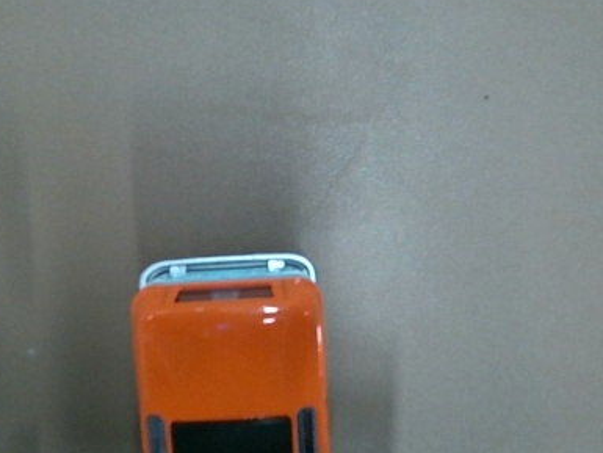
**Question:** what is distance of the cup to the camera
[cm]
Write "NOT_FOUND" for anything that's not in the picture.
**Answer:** NOT_FOUND

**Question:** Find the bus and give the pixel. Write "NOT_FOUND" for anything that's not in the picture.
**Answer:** <231, 445>

